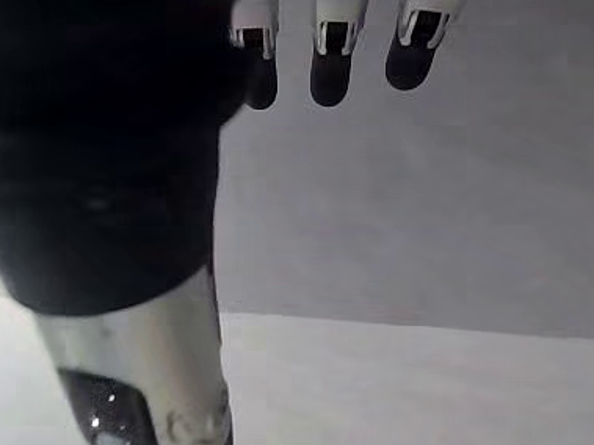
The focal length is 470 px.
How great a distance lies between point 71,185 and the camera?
0.051 m

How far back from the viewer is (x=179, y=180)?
5.7cm

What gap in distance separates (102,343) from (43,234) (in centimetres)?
1.9

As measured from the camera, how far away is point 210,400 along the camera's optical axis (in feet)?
0.263

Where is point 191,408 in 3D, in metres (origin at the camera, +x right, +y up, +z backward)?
(-0.017, -0.029, -0.074)

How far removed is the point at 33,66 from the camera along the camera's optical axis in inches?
1.72

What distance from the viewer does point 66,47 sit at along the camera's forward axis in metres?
0.044

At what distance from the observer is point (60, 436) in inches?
33.83

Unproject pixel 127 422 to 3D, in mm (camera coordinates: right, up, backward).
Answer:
(-26, -30, -70)

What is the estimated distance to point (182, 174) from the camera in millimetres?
57

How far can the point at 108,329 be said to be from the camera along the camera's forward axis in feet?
0.213

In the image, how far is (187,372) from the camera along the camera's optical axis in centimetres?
7.0

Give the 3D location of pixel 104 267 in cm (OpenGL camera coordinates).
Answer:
(-2.5, -0.6, -6.0)
